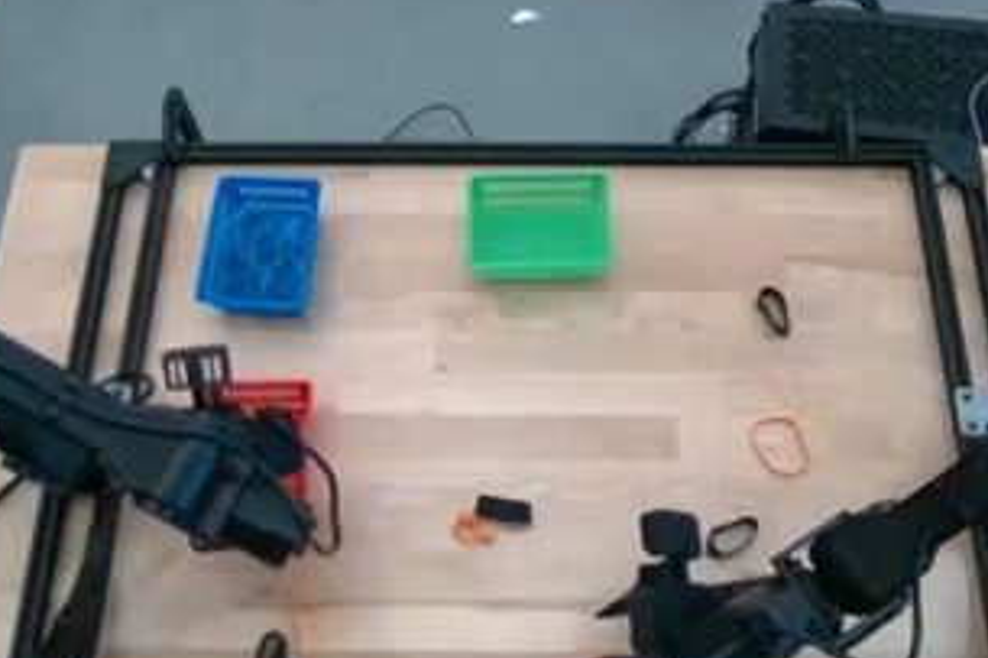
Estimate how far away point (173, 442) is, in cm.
72.4
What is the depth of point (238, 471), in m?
0.78
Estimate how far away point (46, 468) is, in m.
0.89
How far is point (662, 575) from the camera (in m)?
0.85
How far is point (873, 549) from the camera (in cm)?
73.1
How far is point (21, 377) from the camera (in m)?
0.68
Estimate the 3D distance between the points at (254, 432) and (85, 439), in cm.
18.5
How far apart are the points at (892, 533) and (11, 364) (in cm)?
61.1
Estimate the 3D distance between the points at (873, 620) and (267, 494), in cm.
46.0
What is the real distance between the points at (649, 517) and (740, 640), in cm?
16.6
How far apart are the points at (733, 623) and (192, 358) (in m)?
0.49
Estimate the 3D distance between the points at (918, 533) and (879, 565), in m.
0.04
